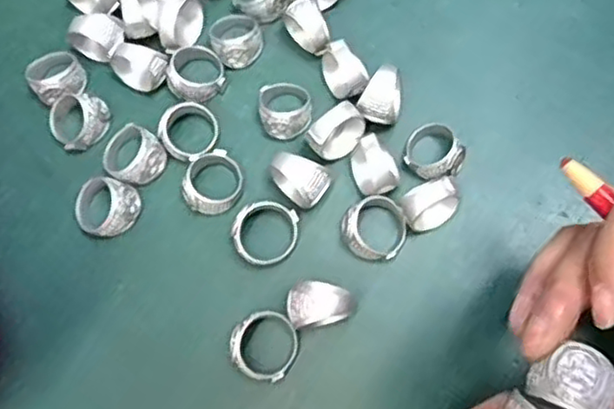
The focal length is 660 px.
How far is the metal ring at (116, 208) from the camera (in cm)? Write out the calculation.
Endpoints: (74, 207), (142, 207)
Real span ≈ 3.0 cm
Span in the image = 142 - 74 = 68 px
Depth = focal length × real span / span in the image = 660 × 3.0 / 68 = 29.1 cm
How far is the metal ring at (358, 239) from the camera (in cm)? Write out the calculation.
Endpoints: (340, 228), (408, 228)
Real span ≈ 2.9 cm
Span in the image = 408 - 340 = 68 px
Depth = focal length × real span / span in the image = 660 × 2.9 / 68 = 28.1 cm
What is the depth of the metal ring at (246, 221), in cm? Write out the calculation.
Endpoints: (230, 234), (299, 234)
Real span ≈ 3.0 cm
Span in the image = 299 - 230 = 69 px
Depth = focal length × real span / span in the image = 660 × 3.0 / 69 = 28.7 cm
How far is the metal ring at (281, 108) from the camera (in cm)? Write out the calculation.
Endpoints: (285, 82), (285, 140)
Real span ≈ 2.7 cm
Span in the image = 140 - 82 = 58 px
Depth = focal length × real span / span in the image = 660 × 2.7 / 58 = 30.7 cm
